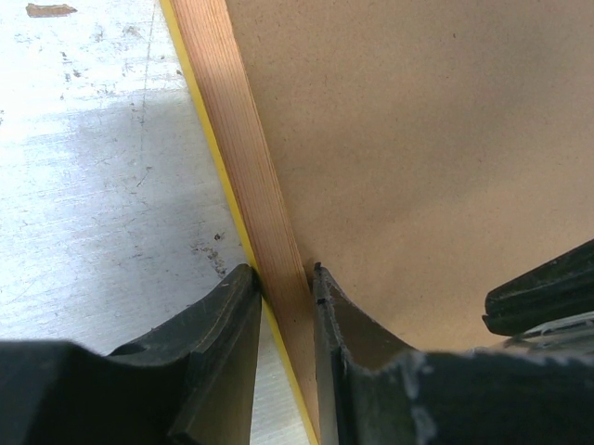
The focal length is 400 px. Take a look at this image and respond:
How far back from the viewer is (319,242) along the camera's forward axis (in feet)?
0.496

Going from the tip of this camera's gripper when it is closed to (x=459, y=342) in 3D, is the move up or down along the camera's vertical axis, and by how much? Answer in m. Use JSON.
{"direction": "down", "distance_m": 0.037}

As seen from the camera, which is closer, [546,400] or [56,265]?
[546,400]

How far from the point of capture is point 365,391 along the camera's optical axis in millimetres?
46

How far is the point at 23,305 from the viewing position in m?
0.128

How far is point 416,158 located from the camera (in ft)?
0.512

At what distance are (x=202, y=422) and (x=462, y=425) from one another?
5.2 cm

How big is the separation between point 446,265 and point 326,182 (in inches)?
2.71

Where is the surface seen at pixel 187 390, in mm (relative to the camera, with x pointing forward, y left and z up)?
(60, 17, -25)

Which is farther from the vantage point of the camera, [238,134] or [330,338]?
[238,134]

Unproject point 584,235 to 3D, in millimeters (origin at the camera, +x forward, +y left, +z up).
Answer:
(196, -142, -6)

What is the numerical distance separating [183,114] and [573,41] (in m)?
0.162

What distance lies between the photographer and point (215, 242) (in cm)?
14.5

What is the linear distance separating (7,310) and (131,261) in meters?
0.040

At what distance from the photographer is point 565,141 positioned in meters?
0.178

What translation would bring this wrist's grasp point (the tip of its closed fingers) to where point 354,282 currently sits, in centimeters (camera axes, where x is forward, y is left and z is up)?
(1.1, -2.7, -0.5)

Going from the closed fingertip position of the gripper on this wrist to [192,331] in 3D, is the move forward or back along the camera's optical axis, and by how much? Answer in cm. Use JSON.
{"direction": "back", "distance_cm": 6.6}

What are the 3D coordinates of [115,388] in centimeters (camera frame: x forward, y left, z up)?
(4.4, 2.0, -1.8)

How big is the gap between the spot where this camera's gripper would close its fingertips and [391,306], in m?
0.051

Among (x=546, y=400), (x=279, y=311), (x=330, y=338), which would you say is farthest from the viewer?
(x=279, y=311)

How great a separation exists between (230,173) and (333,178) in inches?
1.55

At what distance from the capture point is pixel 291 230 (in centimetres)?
14.3

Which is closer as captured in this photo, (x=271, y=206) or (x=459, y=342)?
(x=271, y=206)

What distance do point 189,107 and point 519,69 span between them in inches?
5.16

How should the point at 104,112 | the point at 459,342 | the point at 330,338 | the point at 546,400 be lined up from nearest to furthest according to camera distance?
the point at 546,400, the point at 330,338, the point at 104,112, the point at 459,342

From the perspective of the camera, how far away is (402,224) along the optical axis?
161 mm

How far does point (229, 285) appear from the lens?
0.381ft
